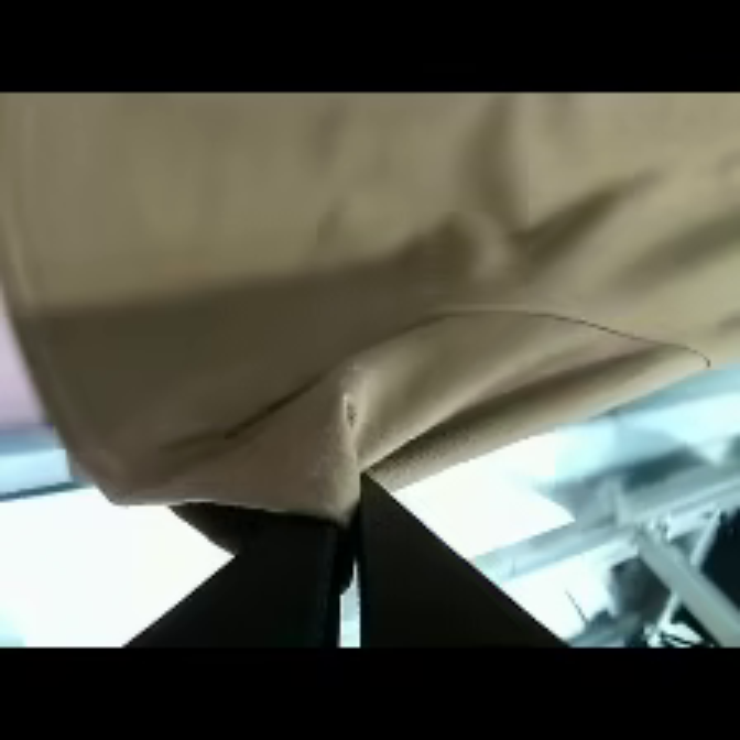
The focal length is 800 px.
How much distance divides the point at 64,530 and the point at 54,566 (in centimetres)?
1.7

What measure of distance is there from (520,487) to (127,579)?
0.24 meters

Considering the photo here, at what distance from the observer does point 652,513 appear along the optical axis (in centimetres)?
57.8

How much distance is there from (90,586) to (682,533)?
0.48 meters

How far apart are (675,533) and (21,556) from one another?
1.624ft

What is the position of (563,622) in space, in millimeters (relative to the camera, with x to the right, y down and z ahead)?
(160, 177, 584)

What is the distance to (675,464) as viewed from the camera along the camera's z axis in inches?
22.24

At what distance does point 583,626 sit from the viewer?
61.0 cm

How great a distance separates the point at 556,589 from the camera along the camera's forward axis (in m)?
0.55

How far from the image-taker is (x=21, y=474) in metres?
0.27

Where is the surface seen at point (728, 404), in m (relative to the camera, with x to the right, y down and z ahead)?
(0.273, 0.016, 0.567)

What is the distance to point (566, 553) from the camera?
0.53 meters

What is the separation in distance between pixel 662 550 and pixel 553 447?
16.4cm

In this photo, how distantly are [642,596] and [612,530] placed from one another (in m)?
0.13

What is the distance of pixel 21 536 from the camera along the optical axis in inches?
11.19

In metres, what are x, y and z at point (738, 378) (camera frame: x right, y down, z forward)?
(0.274, -0.003, 0.552)

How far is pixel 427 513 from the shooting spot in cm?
41.7

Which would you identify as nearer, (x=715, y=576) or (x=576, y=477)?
(x=576, y=477)

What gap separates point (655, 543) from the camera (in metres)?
0.57
